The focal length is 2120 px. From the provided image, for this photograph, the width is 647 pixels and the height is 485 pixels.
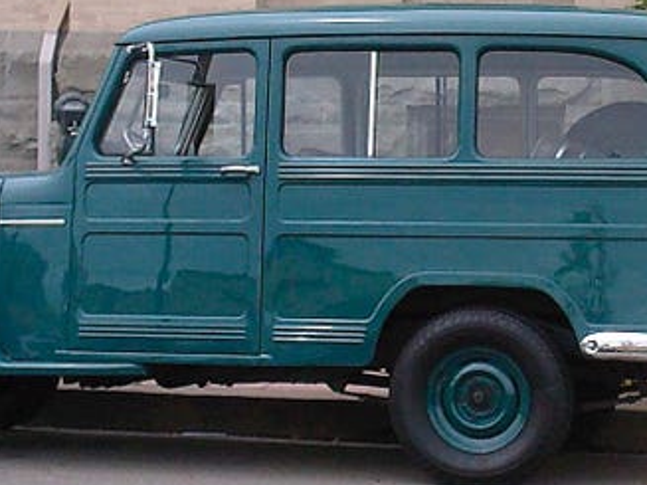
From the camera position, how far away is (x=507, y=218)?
9.65 metres

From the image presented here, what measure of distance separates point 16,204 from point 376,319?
183cm

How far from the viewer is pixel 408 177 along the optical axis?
32.0 feet

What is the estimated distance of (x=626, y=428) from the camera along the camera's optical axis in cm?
1104

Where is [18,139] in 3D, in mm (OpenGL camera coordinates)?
(-2532, 854, -17576)

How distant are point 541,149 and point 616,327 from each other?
0.89m

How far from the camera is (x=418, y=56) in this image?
32.5 feet

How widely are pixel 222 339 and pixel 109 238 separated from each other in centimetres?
72

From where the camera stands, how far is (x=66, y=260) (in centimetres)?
1002

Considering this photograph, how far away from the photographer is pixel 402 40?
9.86 metres

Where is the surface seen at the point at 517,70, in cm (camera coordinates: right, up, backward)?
(90, 79, -981)

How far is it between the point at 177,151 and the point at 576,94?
6.17ft

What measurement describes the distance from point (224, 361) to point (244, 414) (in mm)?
1651

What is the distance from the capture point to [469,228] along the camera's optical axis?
9.67 m

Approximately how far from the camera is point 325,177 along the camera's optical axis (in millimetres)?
9812

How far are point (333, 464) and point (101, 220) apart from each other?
1748 mm

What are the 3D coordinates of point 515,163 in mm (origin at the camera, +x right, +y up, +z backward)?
(874, 361, -9693)

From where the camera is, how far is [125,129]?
33.1ft
